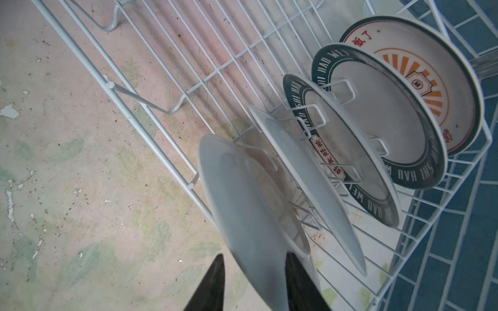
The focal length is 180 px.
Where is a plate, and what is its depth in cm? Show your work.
Pixel: (371, 76)
Edge pixels: (331, 44), (440, 181)
Size in the image = √((440 - 331)² + (181 - 44)²) = 175 px
Physical size ≈ 15.7 cm
Distance = focal length · physical size / size in the image = 180 · 15.7 / 175 = 16.1 cm
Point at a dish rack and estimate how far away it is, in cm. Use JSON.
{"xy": [291, 30], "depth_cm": 27.6}
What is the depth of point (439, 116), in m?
0.185
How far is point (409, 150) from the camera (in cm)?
17.2
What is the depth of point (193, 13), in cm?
23.7
